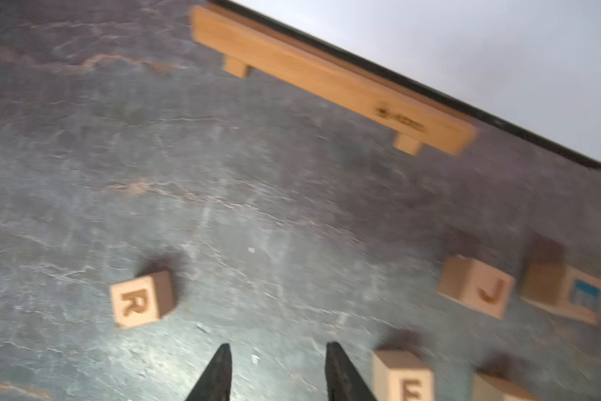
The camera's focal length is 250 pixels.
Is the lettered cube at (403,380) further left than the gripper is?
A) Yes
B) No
B
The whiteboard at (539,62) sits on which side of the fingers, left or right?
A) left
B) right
B
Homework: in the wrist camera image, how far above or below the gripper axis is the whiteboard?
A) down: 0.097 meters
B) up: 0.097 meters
B
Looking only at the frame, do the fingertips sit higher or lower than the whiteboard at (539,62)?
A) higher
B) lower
B
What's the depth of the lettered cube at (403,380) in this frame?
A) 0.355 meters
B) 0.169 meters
B
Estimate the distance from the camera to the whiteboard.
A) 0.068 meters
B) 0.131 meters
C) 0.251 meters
B
